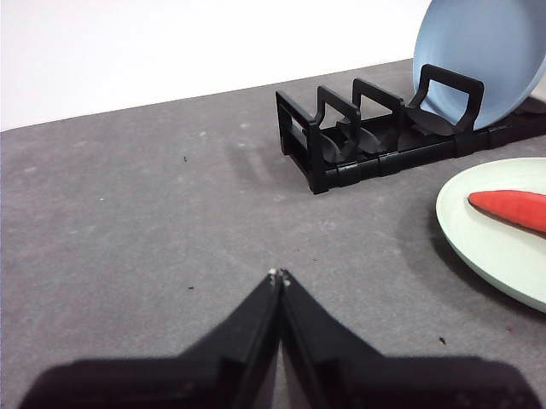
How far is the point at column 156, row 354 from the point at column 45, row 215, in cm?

25.2

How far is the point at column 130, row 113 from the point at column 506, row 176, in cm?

58.5

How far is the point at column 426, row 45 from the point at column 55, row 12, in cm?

56.9

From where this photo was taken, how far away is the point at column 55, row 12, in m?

0.619

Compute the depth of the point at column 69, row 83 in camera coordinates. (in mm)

673

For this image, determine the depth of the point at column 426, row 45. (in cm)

50.9

